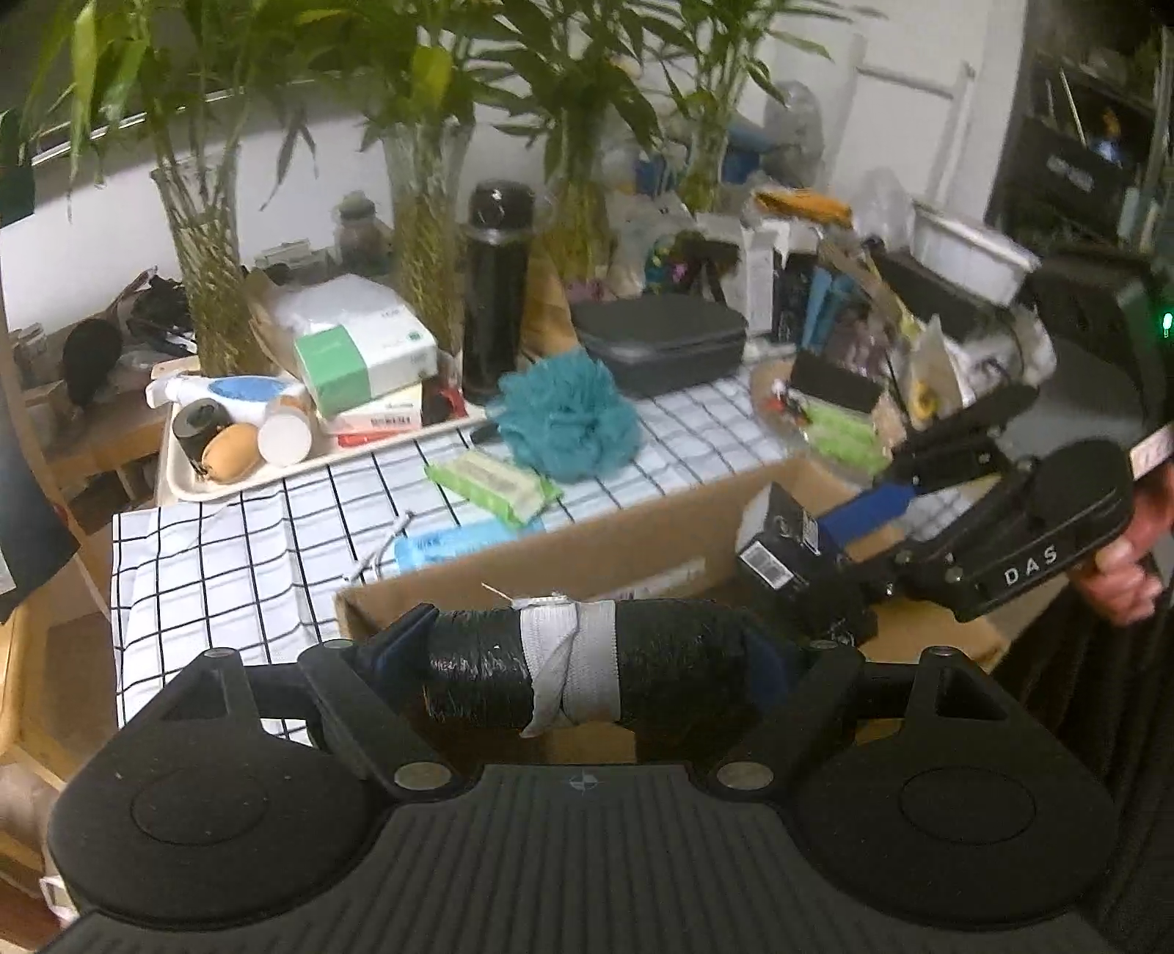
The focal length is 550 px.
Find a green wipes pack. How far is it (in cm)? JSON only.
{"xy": [492, 485], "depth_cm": 46.0}
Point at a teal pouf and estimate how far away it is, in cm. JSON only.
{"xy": [568, 419], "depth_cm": 46.5}
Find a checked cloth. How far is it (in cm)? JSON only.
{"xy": [234, 536], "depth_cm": 40.7}
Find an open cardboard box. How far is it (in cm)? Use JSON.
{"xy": [558, 564], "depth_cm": 24.4}
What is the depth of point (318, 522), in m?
0.436
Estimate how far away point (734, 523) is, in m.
0.296
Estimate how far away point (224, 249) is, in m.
0.457
